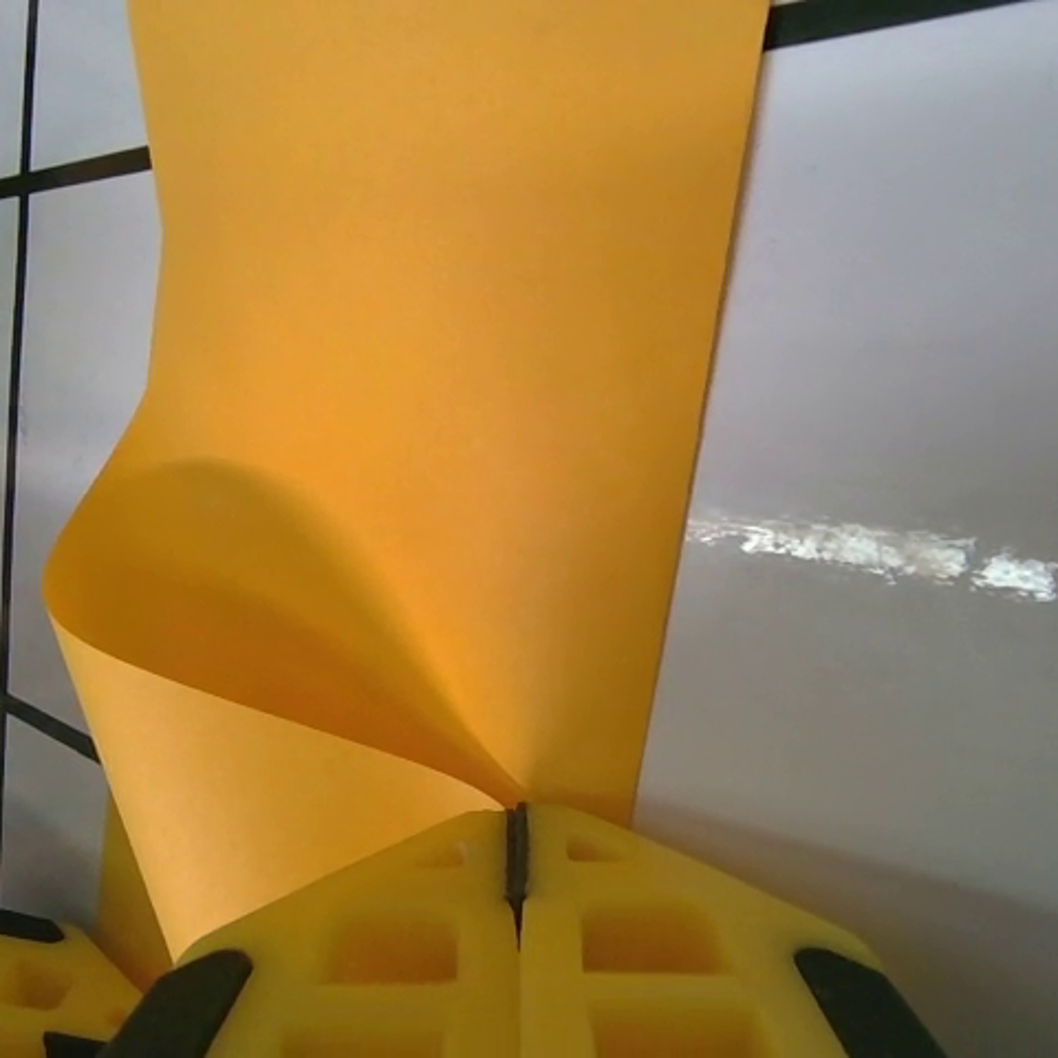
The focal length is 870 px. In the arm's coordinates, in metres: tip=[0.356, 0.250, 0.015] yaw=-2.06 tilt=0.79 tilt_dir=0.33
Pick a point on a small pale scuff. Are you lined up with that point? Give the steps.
Small pale scuff: pixel (893, 556)
Going straight down, the gripper lands at: (533, 853)
Error right in the picture ~ 0.038 m
Error up in the picture ~ 0.031 m
Picture right, in the arm's axes = (cos(yaw), sin(yaw)) = (cos(-2.06), sin(-2.06)) = (-0.470, -0.883)
Picture up, in the arm's axes = (-sin(yaw), cos(yaw)) = (0.883, -0.470)
Move = error right * picture right + error up * picture up = 0.038 * (-0.470, -0.883) + 0.031 * (0.883, -0.470) = (0.010, -0.048) m
New position = tip + move = (0.356, 0.250) + (0.010, -0.048) = (0.366, 0.202) m
Length of the move = sqrt(0.010**2 + (-0.048)**2) = 0.049 m
Lined up (within 0.02 m)? 0.049 >= 0.02, so no
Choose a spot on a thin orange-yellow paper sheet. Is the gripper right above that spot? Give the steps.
Thin orange-yellow paper sheet: pixel (360, 574)
Going straight down, the gripper lands at: (533, 853)
Error right in the picture ~ -0.023 m
Error up in the picture ~ 0.031 m
Picture right, in the arm's axes = (cos(yaw), sin(yaw)) = (cos(-2.06), sin(-2.06)) = (-0.470, -0.883)
Picture up, in the arm's axes = (-sin(yaw), cos(yaw)) = (0.883, -0.470)
Move = error right * picture right + error up * picture up = -0.023 * (-0.470, -0.883) + 0.031 * (0.883, -0.470) = (0.038, 0.006) m
New position = tip + move = (0.356, 0.250) + (0.038, 0.006) = (0.394, 0.256) m
Length of the move = sqrt(0.038**2 + 0.006**2) = 0.038 m
Lined up (within 0.02 m)? 0.038 >= 0.02, so no
